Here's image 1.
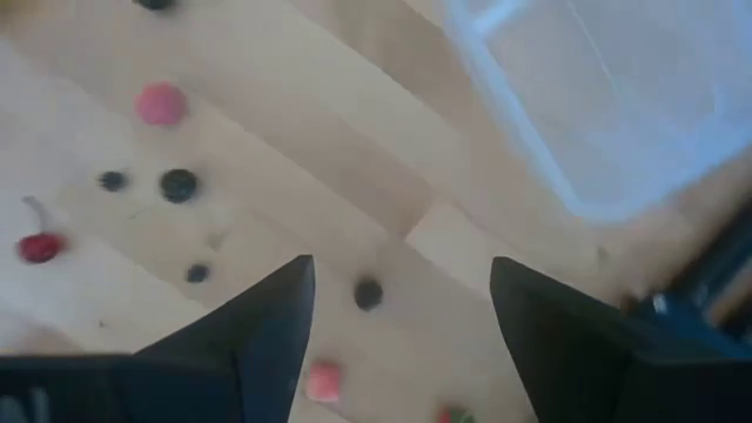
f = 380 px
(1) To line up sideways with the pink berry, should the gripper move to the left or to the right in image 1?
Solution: Left
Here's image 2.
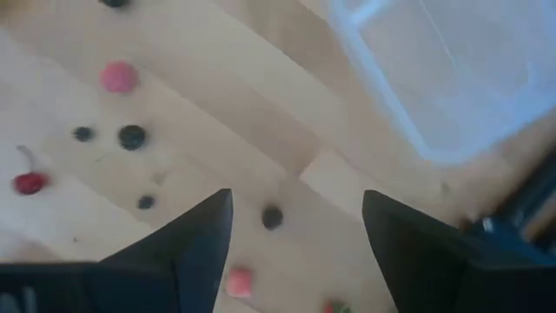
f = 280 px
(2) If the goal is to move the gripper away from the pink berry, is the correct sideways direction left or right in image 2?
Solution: Right
